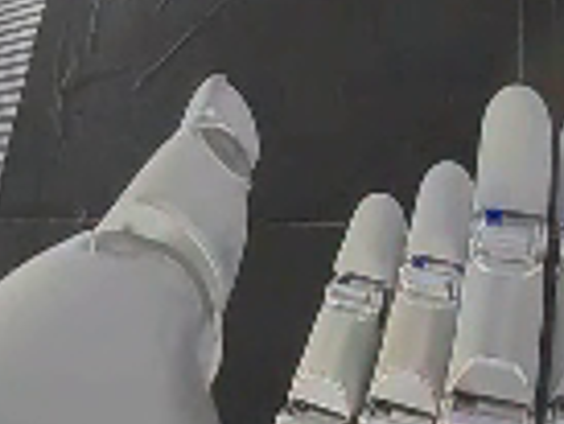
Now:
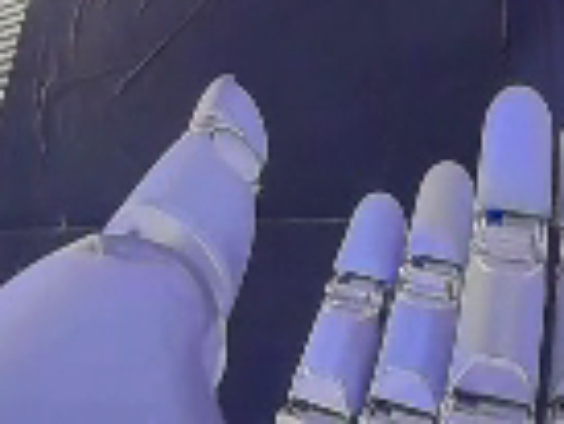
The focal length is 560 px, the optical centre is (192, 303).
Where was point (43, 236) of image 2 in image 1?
[56, 227]
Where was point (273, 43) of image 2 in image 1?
[292, 46]
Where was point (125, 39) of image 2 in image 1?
[145, 34]
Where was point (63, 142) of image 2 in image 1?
[82, 133]
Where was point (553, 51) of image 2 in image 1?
out of view
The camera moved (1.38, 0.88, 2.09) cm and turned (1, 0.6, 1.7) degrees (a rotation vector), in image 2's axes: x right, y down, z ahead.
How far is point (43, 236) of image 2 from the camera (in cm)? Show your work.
In image 1: (56, 227)
Lens distortion: too large to triangulate
Depth by eye: about 102.3 cm
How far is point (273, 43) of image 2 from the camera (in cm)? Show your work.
In image 1: (292, 46)
Lens distortion: too large to triangulate
Depth by eye: about 88.3 cm
